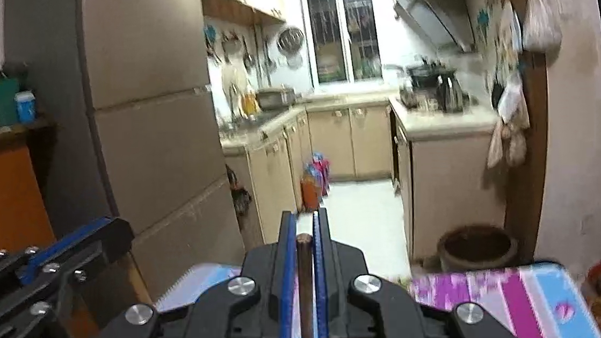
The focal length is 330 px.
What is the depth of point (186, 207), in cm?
102.9
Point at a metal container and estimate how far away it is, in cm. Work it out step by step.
Pixel: (271, 98)
Opposite edges: (257, 100), (296, 97)
Size in the image = √((296 − 257)² + (100 − 97)²) = 39 px
Real size ≈ 36.4 cm
Distance from the camera = focal length × real size ÷ size in the image = 330 × 36.4 ÷ 39 = 308.0 cm
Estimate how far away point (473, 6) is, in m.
1.730
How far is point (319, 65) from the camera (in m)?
3.510
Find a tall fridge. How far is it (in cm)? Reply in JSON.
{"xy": [104, 20], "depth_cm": 71.0}
